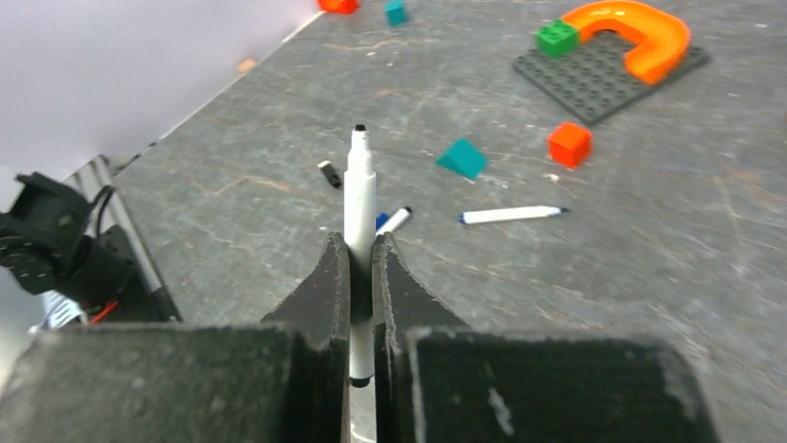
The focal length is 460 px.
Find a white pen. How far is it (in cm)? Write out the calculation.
Position in the image: (525, 212)
Edge pixels: (458, 219), (567, 209)
Apparent span = √((567 - 458)² + (219 - 209)²) = 109 px
Real span ≈ 8.8 cm
Depth = focal length × real span / apparent span = 460 × 8.8 / 109 = 37.1 cm
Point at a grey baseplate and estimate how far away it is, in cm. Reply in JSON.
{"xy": [585, 77], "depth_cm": 44.4}
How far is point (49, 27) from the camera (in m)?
0.619
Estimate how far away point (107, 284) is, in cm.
47.1
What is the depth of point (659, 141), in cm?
38.2
